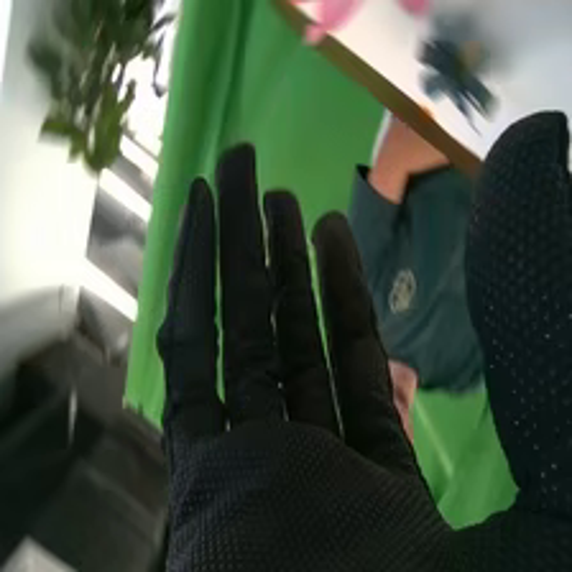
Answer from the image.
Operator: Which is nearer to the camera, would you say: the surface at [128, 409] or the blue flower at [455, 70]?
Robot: the blue flower at [455, 70]
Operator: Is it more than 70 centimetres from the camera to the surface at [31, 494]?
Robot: yes
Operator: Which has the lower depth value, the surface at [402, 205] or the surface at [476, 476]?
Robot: the surface at [402, 205]
